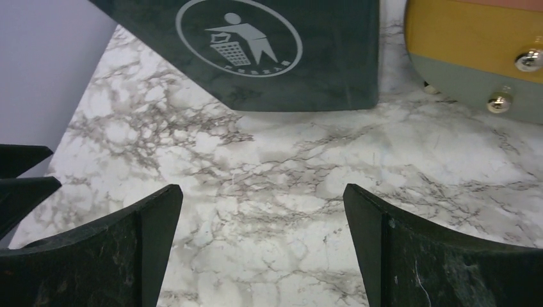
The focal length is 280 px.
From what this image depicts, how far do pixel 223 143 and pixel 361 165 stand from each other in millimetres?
241

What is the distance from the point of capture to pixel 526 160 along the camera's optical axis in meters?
0.323

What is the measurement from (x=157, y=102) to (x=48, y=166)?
345 mm

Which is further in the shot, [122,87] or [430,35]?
[122,87]

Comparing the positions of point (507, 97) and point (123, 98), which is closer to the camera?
point (507, 97)

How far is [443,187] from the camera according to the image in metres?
0.346

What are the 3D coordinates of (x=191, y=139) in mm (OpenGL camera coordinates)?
(-158, 30, -531)

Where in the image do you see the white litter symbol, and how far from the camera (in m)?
[251, 32], 0.269 m

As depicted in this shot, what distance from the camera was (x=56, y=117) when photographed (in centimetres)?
71.9

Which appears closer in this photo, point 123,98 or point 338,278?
point 338,278

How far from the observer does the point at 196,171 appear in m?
0.500

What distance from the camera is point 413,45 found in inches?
11.90

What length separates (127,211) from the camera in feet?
0.344

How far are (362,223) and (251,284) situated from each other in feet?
1.059

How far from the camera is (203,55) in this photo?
0.326m

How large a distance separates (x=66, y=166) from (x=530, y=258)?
808 mm

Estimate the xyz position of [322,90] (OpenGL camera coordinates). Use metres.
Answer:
(0.065, 0.087, -0.370)

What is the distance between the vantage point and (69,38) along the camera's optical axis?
72.2cm
